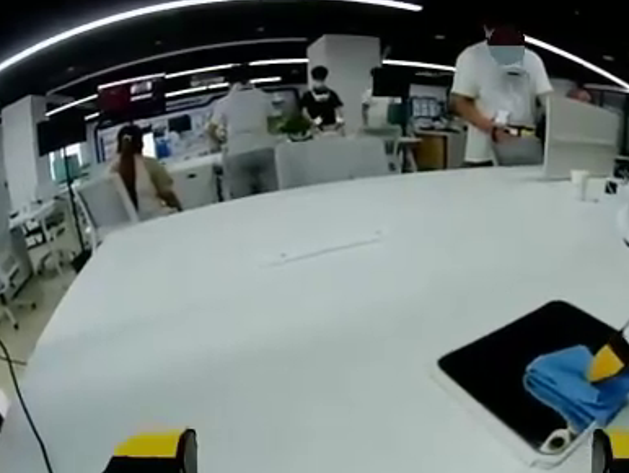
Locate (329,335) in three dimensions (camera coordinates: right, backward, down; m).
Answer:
(0.017, -0.412, 0.120)

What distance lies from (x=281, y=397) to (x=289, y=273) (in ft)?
0.976

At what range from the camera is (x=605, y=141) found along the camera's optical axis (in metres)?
1.272

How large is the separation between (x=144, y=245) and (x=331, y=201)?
590 mm

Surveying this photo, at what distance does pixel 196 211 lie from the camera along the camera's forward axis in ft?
4.092

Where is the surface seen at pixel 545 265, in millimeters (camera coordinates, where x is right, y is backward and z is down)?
(408, -516, 39)

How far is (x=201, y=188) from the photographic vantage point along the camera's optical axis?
279.6cm

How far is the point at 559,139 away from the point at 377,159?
80.7 cm

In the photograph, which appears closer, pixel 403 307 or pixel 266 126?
pixel 403 307

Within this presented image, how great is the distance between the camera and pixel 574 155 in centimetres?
122.0

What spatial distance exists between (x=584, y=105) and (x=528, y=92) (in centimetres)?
37.7

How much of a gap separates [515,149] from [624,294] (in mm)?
1508

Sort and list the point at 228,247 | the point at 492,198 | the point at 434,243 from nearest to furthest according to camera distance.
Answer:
1. the point at 434,243
2. the point at 228,247
3. the point at 492,198

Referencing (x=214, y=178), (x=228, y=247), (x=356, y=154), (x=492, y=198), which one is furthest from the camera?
(x=214, y=178)

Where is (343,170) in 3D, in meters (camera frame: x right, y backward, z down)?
(0.110, -1.400, -0.272)

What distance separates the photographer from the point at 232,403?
320mm

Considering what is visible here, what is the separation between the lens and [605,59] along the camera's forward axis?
148.68 inches

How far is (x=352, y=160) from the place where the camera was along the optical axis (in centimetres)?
141.0

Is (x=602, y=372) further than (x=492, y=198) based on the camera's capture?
No

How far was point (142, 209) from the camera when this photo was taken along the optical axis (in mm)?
1843

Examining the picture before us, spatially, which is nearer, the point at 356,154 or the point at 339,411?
the point at 339,411

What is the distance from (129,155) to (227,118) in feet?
2.932

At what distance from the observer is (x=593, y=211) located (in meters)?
0.832
